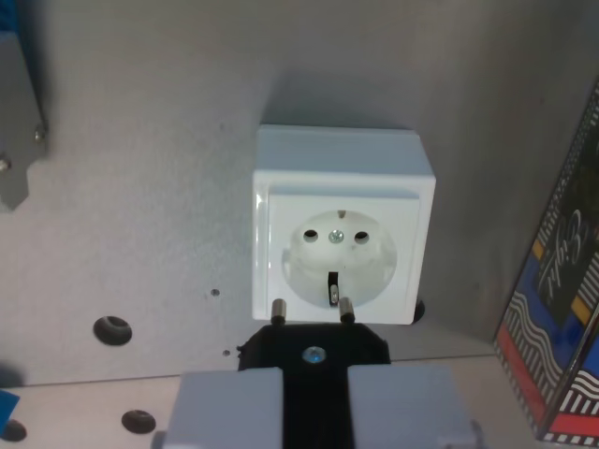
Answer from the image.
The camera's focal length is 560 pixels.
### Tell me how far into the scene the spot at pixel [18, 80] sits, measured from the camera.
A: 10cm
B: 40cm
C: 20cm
C

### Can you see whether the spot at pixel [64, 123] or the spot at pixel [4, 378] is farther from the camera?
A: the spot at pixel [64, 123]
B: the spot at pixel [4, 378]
B

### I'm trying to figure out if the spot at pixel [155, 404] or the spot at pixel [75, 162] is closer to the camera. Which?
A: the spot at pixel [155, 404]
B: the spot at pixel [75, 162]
B

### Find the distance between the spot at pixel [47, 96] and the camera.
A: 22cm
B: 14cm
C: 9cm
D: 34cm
A

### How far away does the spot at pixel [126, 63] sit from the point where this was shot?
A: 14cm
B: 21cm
B

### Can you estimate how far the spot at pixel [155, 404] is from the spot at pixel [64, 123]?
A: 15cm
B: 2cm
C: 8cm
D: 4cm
A

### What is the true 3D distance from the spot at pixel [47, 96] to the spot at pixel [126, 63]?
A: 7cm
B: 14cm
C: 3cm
C

